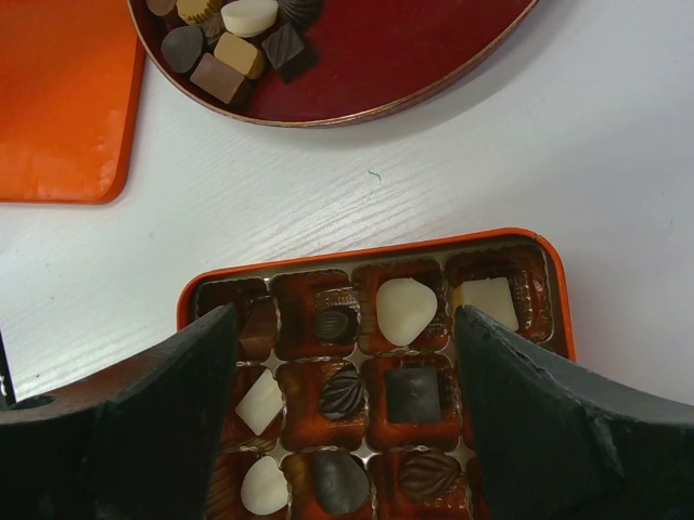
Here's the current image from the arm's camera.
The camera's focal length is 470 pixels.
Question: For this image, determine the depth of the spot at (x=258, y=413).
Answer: Approximately 10.1 in

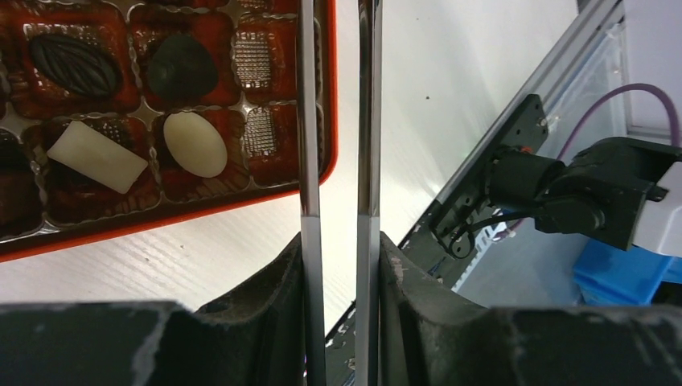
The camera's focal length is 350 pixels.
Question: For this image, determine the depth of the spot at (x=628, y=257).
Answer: Approximately 22.3 in

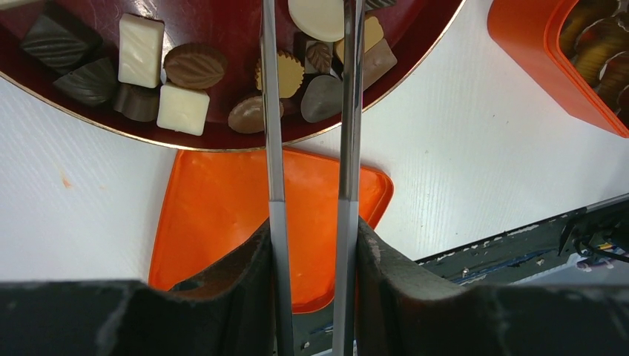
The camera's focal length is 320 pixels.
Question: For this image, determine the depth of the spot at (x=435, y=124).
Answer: Approximately 11.0 in

